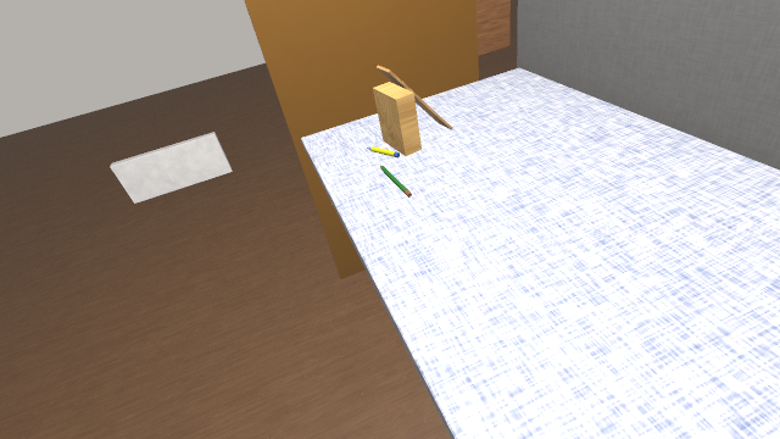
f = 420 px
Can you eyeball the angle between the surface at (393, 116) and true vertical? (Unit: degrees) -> 1 degree.
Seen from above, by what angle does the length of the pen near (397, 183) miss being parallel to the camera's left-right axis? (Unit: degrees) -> 65 degrees.
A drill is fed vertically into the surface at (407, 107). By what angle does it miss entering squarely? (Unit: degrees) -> 90 degrees.
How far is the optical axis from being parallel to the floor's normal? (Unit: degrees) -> 53 degrees.
